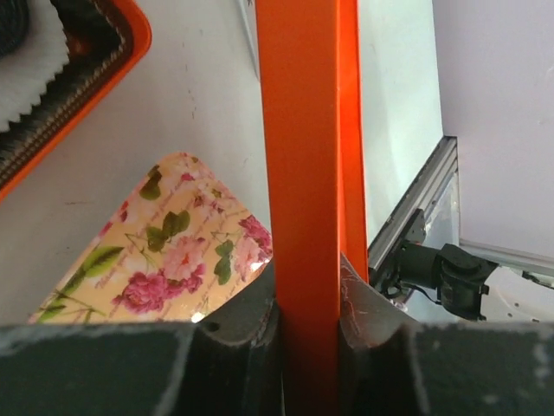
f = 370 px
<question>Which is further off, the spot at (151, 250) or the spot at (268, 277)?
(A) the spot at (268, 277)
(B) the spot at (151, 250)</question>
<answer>B</answer>
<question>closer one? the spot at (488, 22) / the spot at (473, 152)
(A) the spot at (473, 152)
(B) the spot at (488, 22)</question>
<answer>B</answer>
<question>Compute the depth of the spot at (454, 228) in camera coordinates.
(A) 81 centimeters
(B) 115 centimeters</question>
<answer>A</answer>
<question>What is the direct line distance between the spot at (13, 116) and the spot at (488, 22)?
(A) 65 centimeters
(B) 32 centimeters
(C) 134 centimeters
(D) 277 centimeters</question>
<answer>A</answer>
